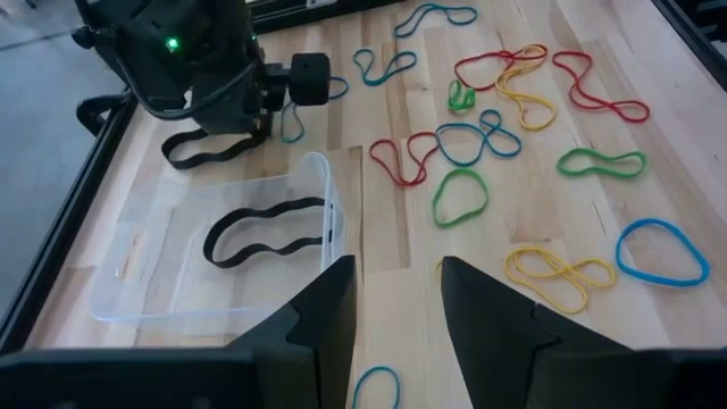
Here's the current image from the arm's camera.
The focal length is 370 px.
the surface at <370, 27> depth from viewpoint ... 53.6 cm
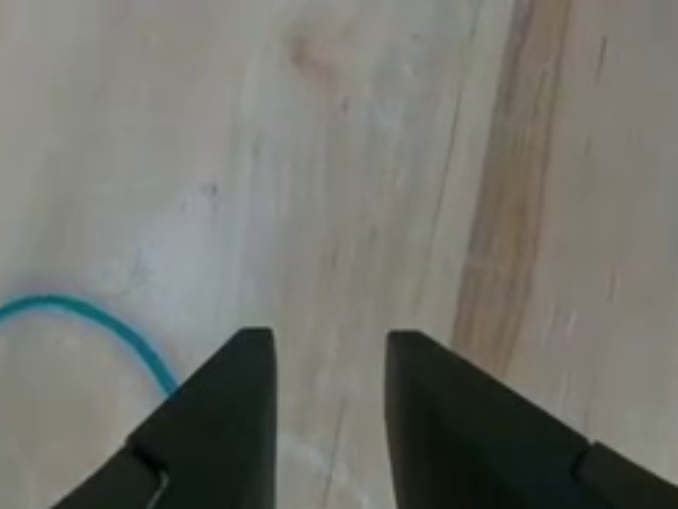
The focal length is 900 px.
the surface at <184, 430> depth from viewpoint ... 7.6 cm
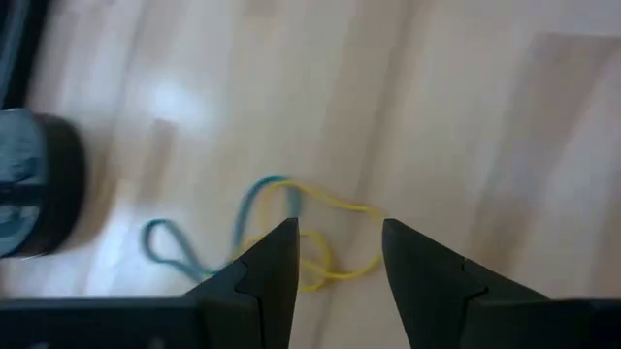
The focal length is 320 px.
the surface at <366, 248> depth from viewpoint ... 15.9 cm
